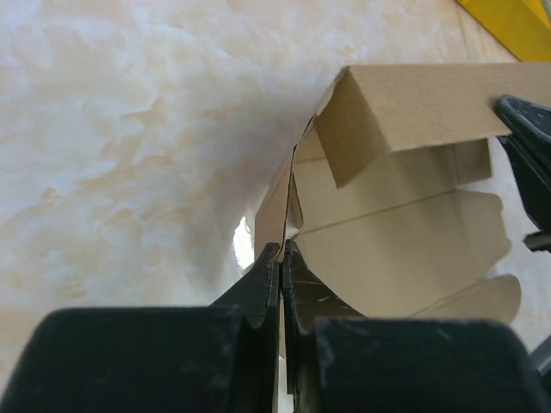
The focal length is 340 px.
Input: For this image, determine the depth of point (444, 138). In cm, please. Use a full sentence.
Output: Looking through the camera, point (444, 138) is about 16.3 centimeters away.
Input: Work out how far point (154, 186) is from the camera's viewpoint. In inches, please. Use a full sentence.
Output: Seen from the camera, point (154, 186) lies at a depth of 7.8 inches.
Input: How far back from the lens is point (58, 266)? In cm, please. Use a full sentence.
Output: Relative to the camera, point (58, 266) sits at a depth of 17.1 centimeters.
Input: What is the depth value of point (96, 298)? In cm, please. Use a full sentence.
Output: The depth of point (96, 298) is 17.7 centimeters.
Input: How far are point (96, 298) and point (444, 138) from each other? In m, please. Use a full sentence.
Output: Taking depth into account, point (96, 298) and point (444, 138) are 0.196 meters apart.
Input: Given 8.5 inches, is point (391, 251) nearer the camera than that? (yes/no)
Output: no
